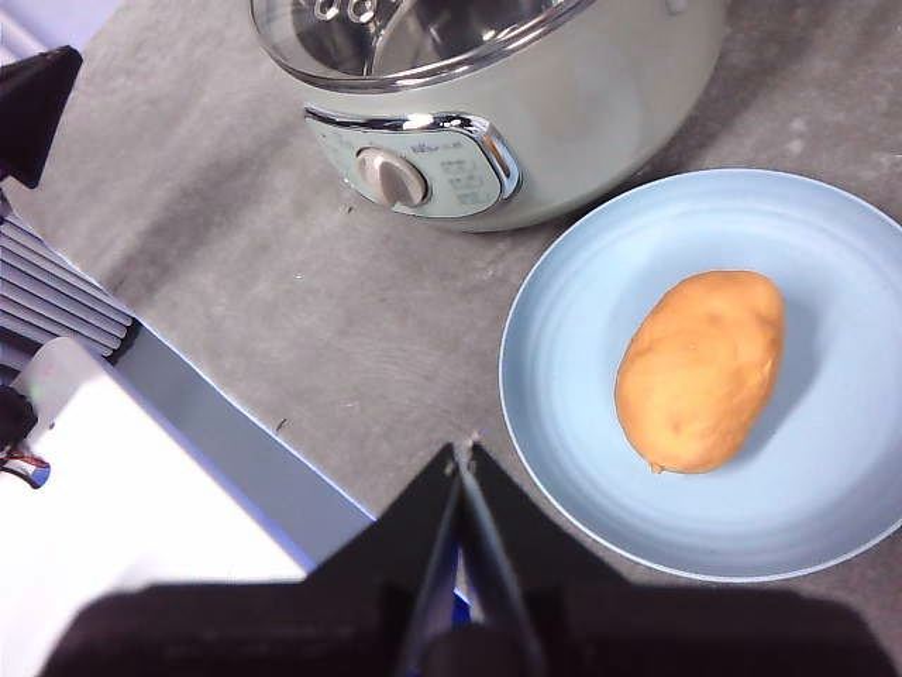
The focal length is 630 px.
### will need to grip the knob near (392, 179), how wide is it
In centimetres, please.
My estimate is 3.9 centimetres.

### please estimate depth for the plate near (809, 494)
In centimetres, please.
27.3 centimetres or so.

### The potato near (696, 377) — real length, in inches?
My estimate is 3.7 inches.

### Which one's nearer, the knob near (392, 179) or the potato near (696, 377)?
Looks like the potato.

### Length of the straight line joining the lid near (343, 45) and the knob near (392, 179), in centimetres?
Approximately 10.0 centimetres.

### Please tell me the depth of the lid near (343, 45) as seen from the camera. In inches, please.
Maybe 14.3 inches.

